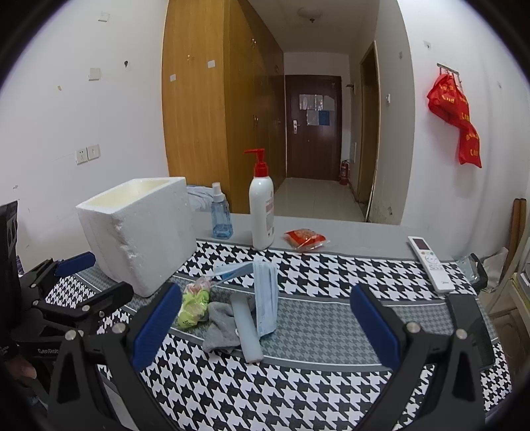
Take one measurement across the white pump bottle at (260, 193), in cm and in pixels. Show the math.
Actual size ≈ 19.9 cm
Endpoints: (257, 148), (265, 249)
Apparent size = sqrt((265 - 257)^2 + (249 - 148)^2) = 101 px
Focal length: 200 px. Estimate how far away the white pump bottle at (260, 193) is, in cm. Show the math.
Depth = focal length * actual size / apparent size = 200 * 19.9 / 101 = 39.4 cm
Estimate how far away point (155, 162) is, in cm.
141.0
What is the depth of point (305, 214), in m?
2.377
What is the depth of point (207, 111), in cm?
127.9
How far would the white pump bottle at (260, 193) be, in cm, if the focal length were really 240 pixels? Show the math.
Depth = focal length * actual size / apparent size = 240 * 19.9 / 101 = 47.3 cm
